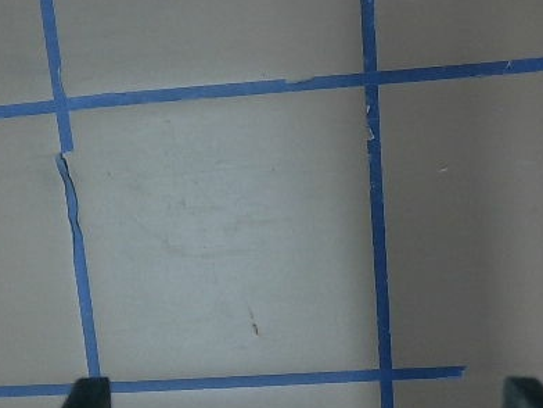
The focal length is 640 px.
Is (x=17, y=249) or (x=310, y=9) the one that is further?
(x=17, y=249)

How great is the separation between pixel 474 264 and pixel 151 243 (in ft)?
0.84

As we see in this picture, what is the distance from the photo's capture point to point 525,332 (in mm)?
522

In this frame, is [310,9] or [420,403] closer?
[310,9]

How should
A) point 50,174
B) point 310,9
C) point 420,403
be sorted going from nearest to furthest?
point 310,9 → point 50,174 → point 420,403

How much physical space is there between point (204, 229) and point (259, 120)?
98mm

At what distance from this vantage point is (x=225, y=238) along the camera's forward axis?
0.51 meters

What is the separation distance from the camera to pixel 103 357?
0.54 metres

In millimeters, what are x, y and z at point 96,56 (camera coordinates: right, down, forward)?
(-134, -113, 480)

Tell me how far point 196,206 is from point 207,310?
0.09 meters

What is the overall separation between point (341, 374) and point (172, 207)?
194 millimetres

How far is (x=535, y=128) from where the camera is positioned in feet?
1.59

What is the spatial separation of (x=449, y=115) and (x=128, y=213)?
0.853 feet

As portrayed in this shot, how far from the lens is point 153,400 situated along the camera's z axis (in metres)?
0.55

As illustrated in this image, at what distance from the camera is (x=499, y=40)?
18.46 inches

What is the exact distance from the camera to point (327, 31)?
18.53 inches

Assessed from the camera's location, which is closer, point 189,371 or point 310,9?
point 310,9

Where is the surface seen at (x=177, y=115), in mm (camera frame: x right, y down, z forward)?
(-72, -68, 489)

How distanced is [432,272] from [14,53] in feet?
1.21

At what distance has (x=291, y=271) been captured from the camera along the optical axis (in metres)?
0.52

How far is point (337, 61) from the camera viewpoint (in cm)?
47.6

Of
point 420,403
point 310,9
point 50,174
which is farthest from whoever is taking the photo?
point 420,403

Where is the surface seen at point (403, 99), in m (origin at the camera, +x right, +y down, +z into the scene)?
(0.099, -0.079, 0.481)
